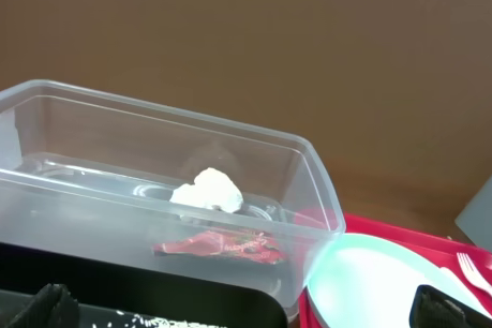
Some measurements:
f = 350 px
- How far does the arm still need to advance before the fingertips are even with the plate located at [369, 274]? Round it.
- 9 inches
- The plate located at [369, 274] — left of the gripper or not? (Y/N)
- N
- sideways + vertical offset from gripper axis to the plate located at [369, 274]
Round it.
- 5 inches right, 7 inches down
